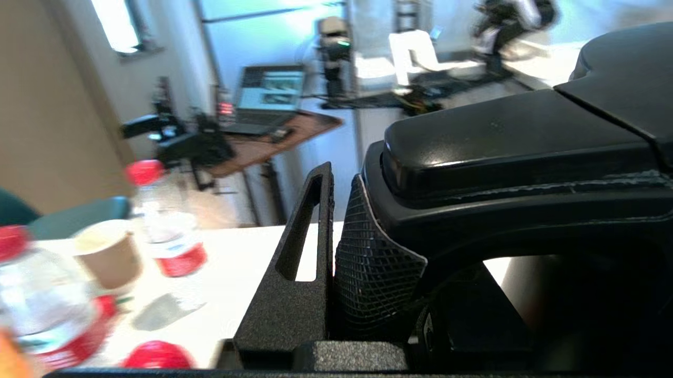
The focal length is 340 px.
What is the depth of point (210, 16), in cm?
142.1
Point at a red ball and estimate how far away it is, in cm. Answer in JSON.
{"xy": [155, 355], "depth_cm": 33.1}
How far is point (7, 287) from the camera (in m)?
0.295
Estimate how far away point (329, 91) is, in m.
1.378
